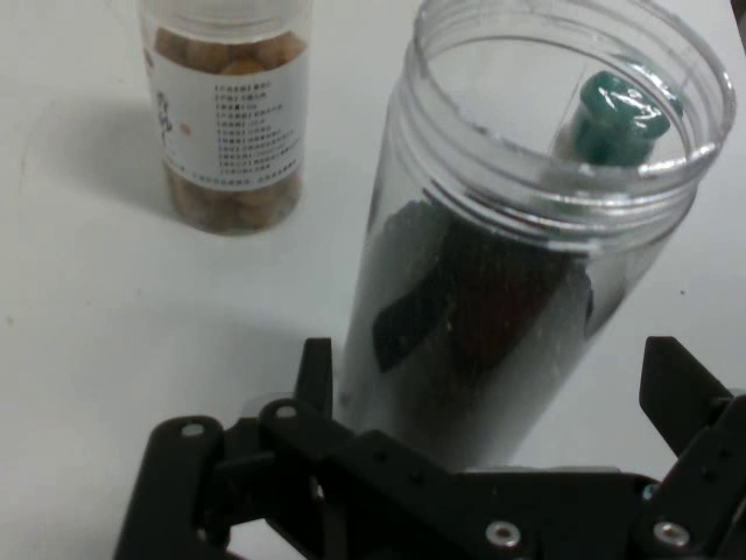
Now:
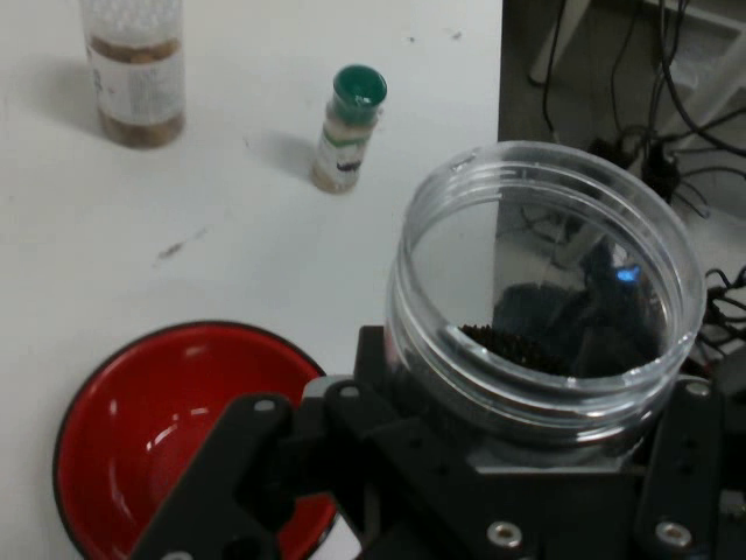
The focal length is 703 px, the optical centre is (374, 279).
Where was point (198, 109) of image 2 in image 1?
[318, 168]
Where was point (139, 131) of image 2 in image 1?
[231, 202]
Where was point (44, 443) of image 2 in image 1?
out of view
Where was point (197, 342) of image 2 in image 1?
out of view
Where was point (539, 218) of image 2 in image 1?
out of view
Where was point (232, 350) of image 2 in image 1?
out of view
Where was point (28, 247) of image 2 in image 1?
[36, 410]
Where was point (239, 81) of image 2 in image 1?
[375, 127]
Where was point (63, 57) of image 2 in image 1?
[115, 102]
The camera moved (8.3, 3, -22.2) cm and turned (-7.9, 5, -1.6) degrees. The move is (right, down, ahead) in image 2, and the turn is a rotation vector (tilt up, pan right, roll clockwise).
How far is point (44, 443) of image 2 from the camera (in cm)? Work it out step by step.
Same point in image 1: out of view, so can't triangulate
Depth by eye ~ 42.4 cm
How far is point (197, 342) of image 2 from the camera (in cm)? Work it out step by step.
Same point in image 1: out of view, so can't triangulate
Depth by eye ~ 41.4 cm
